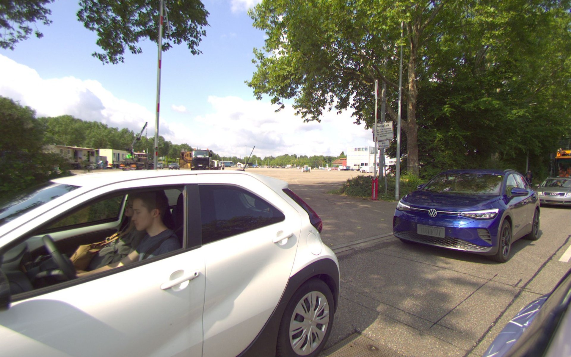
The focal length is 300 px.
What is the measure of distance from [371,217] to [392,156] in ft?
43.4

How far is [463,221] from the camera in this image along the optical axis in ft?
15.9

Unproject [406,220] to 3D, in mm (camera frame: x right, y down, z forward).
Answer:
(2366, 838, 5614)

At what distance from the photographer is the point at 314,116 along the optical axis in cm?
2111

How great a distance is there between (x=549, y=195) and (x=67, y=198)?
1847cm

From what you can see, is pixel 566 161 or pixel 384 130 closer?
pixel 384 130

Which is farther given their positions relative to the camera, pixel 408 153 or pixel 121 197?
pixel 408 153

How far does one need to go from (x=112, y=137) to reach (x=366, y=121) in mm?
58688

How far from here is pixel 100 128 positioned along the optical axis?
63533 millimetres

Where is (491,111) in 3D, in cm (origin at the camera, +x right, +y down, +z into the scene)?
(1286, -377, 1812)

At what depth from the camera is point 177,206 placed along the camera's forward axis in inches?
124

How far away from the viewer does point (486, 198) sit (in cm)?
463

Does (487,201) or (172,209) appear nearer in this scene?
(172,209)

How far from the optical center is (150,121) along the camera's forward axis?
22.6 feet

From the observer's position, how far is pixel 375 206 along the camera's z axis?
1095 cm

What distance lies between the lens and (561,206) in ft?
46.3

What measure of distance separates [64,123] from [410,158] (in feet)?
187

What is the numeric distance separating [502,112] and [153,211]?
831 inches

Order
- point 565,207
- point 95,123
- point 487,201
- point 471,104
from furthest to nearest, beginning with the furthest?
point 95,123 → point 471,104 → point 565,207 → point 487,201

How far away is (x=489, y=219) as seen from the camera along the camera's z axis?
4.79 m

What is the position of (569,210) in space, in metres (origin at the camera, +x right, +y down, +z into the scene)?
(11.98, 1.44, 12.31)

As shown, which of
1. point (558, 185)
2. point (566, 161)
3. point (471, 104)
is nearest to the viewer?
point (558, 185)

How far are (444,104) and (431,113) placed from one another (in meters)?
0.88
